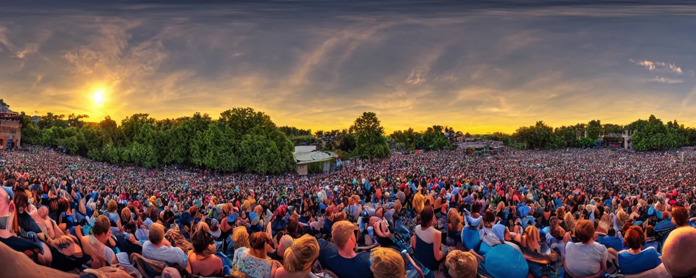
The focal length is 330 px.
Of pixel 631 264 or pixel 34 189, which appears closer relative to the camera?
pixel 631 264

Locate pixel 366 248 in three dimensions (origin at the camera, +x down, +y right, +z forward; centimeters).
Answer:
(124, 21, 369)

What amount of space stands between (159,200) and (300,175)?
22430 mm

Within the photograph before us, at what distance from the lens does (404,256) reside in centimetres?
311

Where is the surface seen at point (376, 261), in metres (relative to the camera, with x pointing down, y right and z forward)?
(0.83, 0.19, 2.20)

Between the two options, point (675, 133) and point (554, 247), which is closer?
point (554, 247)

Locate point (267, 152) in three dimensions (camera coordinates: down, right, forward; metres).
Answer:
(1.28, -7.71, 31.30)

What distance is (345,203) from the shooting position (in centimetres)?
790

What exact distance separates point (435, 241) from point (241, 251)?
74.2 inches

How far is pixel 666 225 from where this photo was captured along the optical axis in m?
4.20

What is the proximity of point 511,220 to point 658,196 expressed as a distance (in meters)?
7.61

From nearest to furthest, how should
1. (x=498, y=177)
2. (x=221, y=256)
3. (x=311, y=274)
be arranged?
1. (x=311, y=274)
2. (x=221, y=256)
3. (x=498, y=177)

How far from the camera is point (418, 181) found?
48.6 feet

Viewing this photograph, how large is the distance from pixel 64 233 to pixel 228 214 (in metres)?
2.30

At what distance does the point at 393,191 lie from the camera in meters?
12.0

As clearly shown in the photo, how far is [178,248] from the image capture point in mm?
3061

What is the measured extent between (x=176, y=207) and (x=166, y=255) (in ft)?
19.9

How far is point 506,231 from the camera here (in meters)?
3.96

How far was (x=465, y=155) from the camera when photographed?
52188 mm

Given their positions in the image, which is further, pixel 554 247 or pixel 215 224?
pixel 215 224

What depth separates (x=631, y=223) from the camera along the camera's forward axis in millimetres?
5812

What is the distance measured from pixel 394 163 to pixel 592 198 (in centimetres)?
2466

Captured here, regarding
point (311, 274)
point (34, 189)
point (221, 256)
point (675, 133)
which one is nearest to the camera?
point (311, 274)
